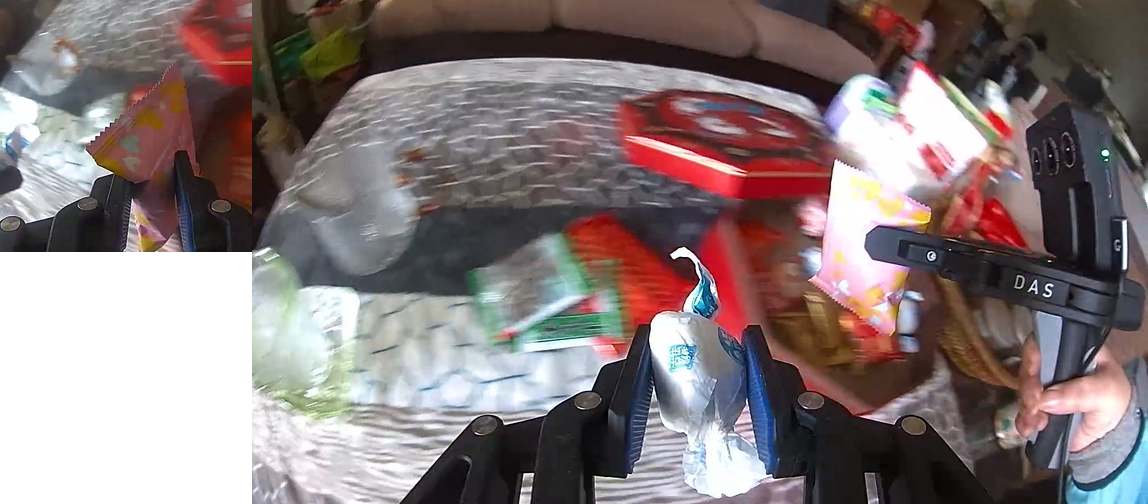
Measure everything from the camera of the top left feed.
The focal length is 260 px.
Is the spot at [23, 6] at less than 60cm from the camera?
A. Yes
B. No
B
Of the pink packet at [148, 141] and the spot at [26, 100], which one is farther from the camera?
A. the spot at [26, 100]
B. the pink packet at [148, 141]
A
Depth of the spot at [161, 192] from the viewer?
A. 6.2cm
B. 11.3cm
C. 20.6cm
B
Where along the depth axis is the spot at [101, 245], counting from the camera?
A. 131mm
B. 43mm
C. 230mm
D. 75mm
D
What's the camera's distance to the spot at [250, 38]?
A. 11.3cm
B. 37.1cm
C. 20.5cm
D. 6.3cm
C
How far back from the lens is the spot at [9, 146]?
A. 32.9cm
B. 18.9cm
B
